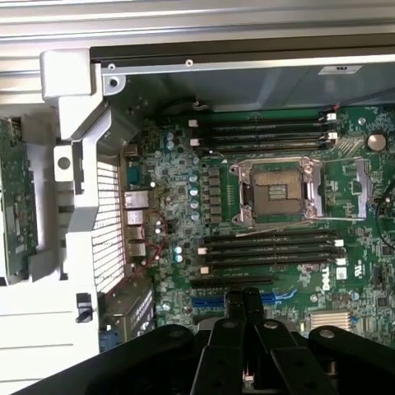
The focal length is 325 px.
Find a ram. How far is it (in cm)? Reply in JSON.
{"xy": [16, 198], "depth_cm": 31.6}
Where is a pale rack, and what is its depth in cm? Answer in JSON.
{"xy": [29, 300], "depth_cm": 37.9}
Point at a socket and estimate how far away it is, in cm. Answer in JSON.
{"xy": [279, 191], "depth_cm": 35.7}
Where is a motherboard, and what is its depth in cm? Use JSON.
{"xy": [350, 279], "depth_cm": 36.1}
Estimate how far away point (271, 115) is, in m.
0.355
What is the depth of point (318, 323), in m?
0.357
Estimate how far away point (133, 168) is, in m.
0.352
